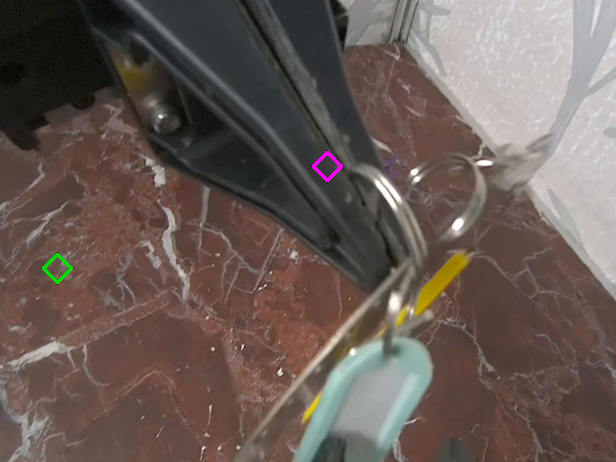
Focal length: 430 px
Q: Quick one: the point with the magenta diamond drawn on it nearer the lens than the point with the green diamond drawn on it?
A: Yep
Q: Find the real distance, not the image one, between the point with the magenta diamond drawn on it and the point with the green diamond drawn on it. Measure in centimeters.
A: 44.8 centimeters
